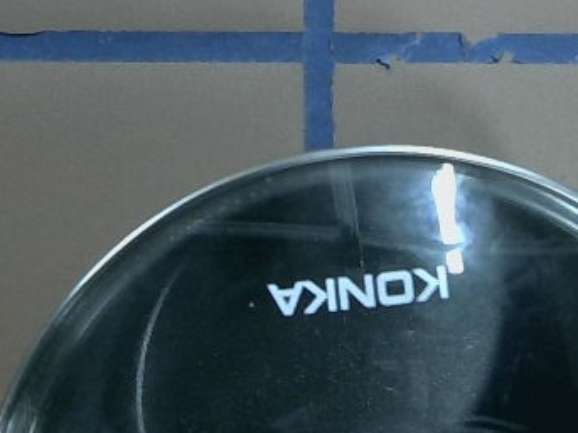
- Please report the distance between the lens and point (184, 120).
- That's 26 centimeters.
- Of point (302, 187) and point (482, 120), which one is farther from the camera?
- Looks like point (482, 120).
- how far away is point (78, 74) from the camera in this shot
- That's 26 centimeters.
- What is the depth value of point (292, 12)?
- The camera is 25 centimeters from point (292, 12).
- Camera-to-point (432, 100) range?
- That's 25 centimeters.
- Estimate the true distance between point (432, 100) and point (152, 44).
- My estimate is 9 centimeters.
- Give me the range from the camera to point (152, 44).
- 25 centimeters.
